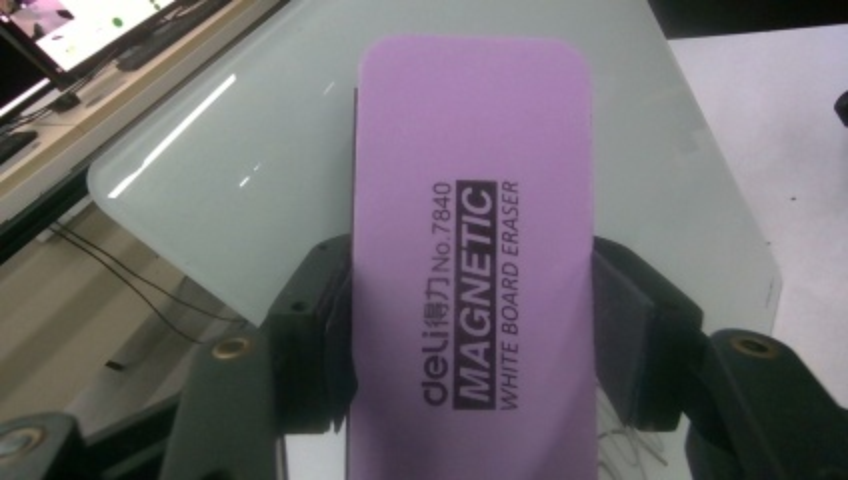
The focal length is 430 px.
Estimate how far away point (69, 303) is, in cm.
111.0
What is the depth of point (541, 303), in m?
0.087
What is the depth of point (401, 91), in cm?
8.8
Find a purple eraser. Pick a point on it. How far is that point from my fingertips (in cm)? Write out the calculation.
Where the fingertips would meet: at (463, 265), depth ≈ 11.2 cm
Purple eraser: at (473, 411), depth ≈ 8.5 cm
Forward = object depth - fingertip depth = 8.5 - 11.2 = -2.7 cm
Right of the fingertips ≈ -0.1 cm
Down from the fingertips ≈ 2.7 cm
Total distance = √(forward² + right² + down²) = √((-2.7)² + (-0.1)² + 2.7²) = 3.8 cm
